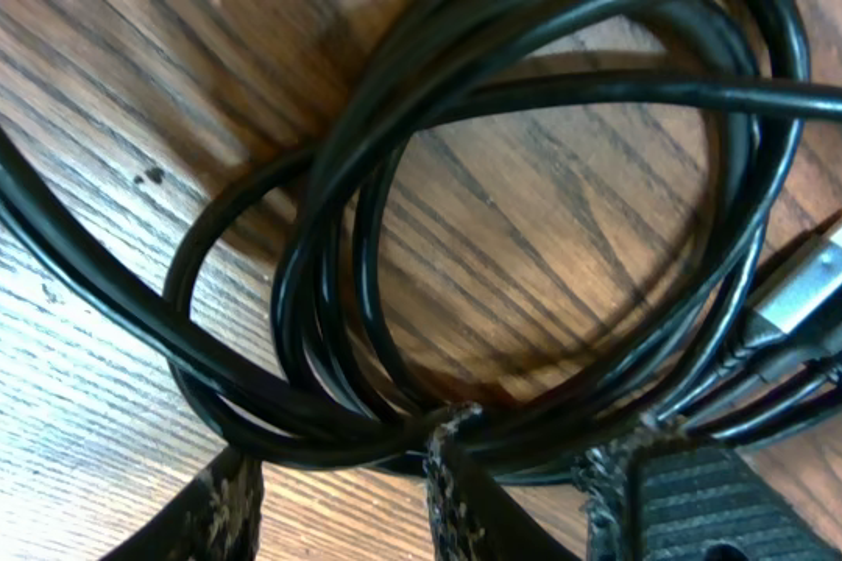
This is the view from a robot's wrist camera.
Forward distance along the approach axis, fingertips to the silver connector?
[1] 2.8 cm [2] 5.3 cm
[1]
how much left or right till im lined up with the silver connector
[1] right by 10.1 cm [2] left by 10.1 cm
[1]
